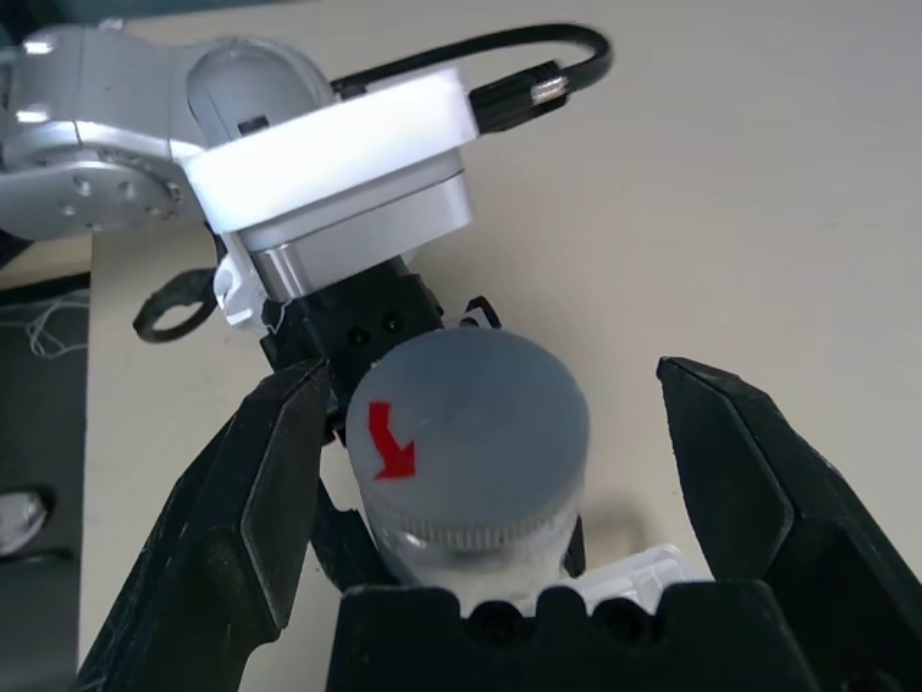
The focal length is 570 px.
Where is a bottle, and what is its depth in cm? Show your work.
Location: (468, 441)
Edge pixels: (350, 460), (587, 460)
Apparent size = 587 - 350 = 237 px
Real size: about 4.3 cm
Distance from the camera = focal length * real size / apparent size = 570 * 4.3 / 237 = 10.3 cm
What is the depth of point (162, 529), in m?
0.08
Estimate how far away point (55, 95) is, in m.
0.14
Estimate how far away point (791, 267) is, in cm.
37.9
